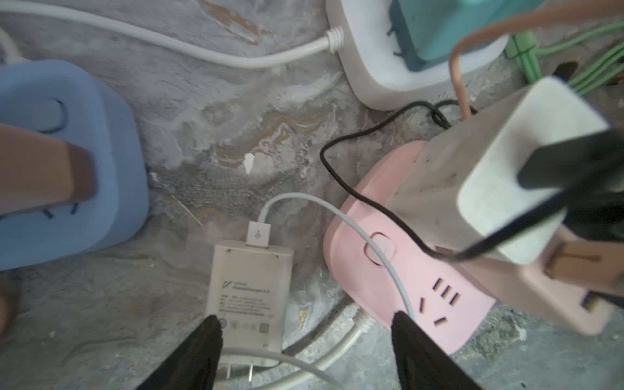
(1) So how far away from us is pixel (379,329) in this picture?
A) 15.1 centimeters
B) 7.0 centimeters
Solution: A) 15.1 centimeters
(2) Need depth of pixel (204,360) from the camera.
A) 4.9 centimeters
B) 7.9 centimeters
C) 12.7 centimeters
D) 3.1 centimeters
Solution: B) 7.9 centimeters
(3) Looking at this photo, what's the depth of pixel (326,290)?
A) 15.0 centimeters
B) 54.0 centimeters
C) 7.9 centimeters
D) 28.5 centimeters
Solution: A) 15.0 centimeters
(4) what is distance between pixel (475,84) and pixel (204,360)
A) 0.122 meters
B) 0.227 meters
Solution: B) 0.227 meters
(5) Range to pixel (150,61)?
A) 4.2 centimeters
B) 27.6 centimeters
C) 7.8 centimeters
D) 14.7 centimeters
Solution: D) 14.7 centimeters
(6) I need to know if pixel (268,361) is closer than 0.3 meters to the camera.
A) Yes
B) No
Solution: A) Yes
